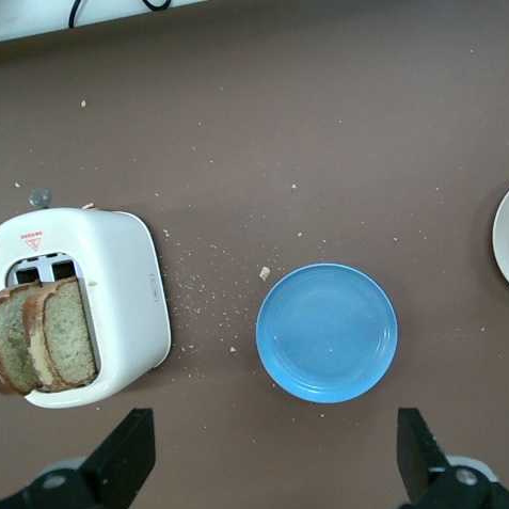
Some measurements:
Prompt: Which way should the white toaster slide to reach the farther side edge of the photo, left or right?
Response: right

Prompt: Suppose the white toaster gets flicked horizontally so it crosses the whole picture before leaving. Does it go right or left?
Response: right

